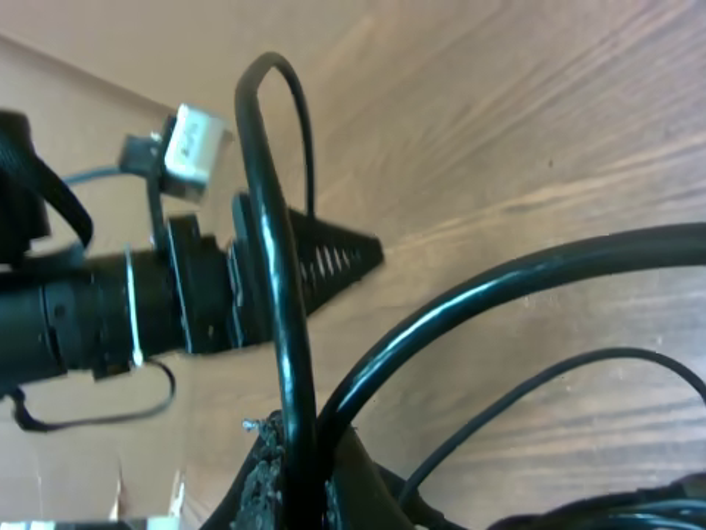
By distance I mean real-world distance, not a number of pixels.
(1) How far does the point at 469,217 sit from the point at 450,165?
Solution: 6.6 centimetres
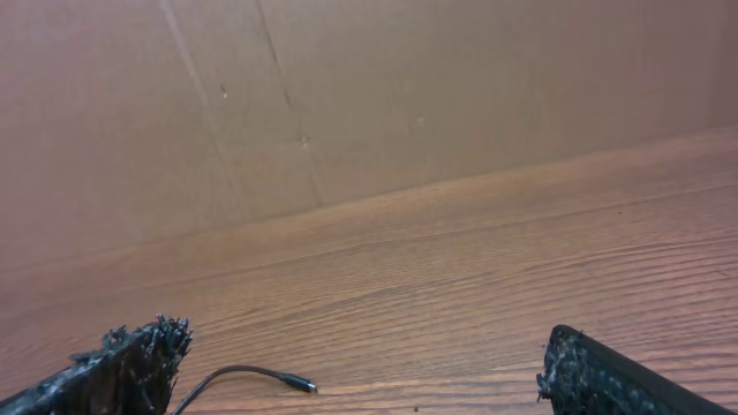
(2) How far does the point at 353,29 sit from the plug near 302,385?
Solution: 46.5 centimetres
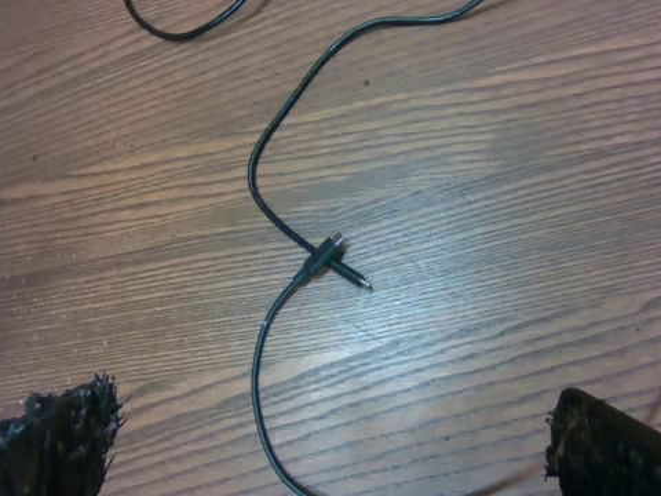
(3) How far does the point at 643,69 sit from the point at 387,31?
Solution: 16.9 centimetres
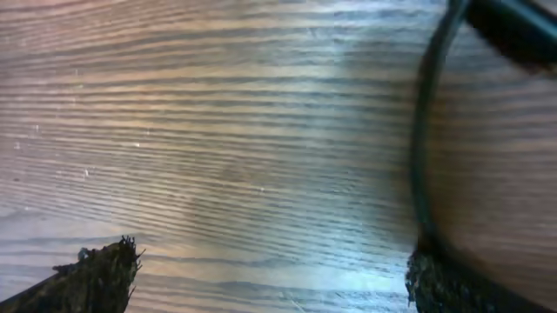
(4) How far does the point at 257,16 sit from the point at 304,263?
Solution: 9.4 centimetres
